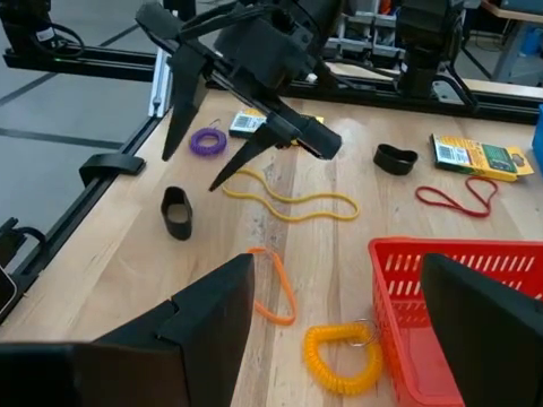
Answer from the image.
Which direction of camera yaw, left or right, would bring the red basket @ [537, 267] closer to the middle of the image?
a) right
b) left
a

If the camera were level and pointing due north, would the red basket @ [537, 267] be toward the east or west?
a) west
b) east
b

